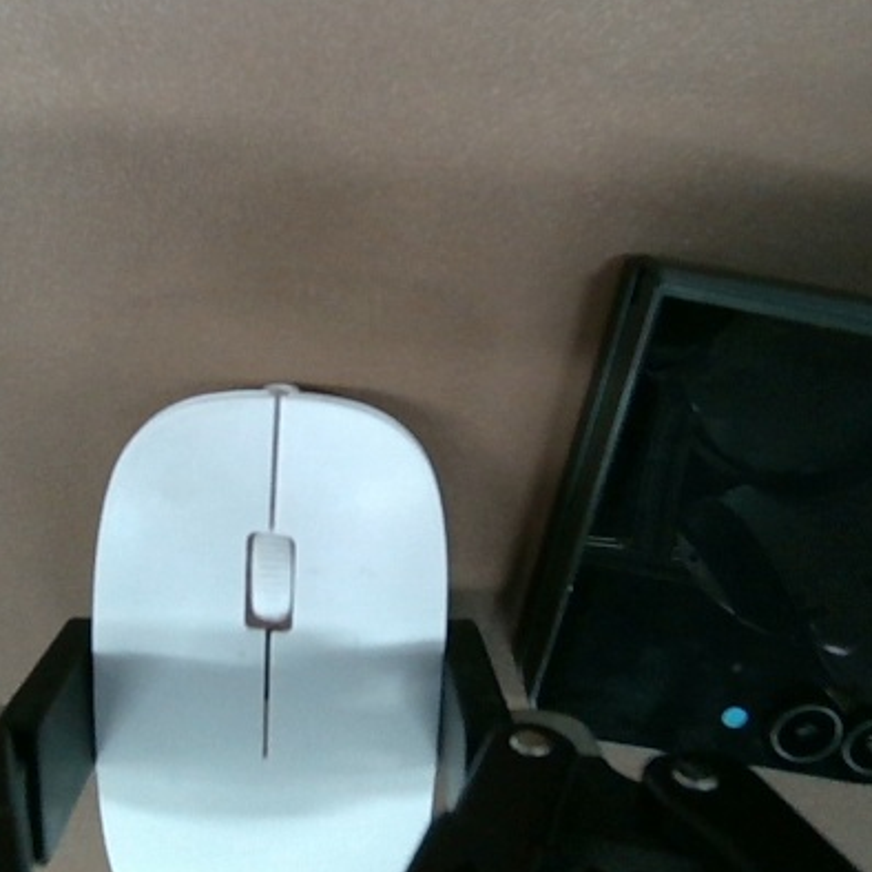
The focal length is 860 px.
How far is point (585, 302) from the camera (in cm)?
14.0
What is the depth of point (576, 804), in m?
0.103
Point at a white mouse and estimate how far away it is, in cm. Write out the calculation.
Pixel: (268, 611)
Endpoints: (94, 638), (443, 638)
Span in the image = 443 − 94 = 349 px
Actual span ≈ 5.5 cm
Depth = focal length × actual span ÷ span in the image = 860 × 5.5 ÷ 349 = 13.6 cm
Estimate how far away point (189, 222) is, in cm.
13.7
